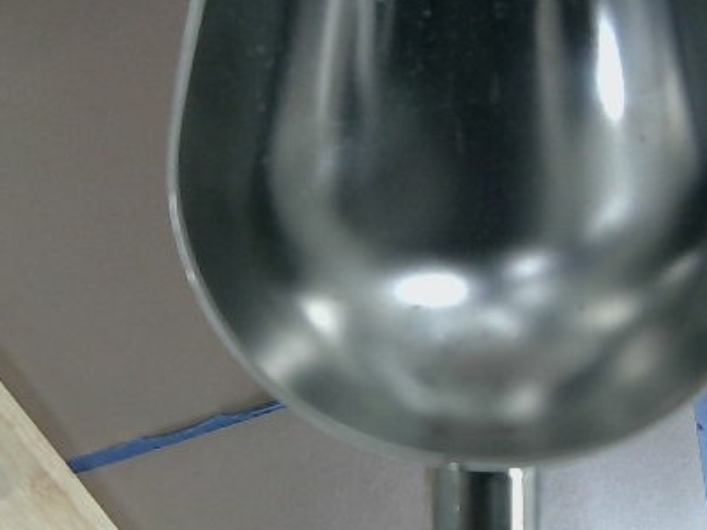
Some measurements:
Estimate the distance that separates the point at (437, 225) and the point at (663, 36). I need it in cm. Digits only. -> 5.4
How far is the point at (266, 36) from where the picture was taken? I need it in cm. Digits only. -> 13.5
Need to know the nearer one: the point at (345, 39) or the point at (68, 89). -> point at (345, 39)
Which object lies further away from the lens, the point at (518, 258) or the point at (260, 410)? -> point at (260, 410)
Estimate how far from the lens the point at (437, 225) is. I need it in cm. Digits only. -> 13.1
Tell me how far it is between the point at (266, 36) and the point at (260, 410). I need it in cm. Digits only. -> 32.5
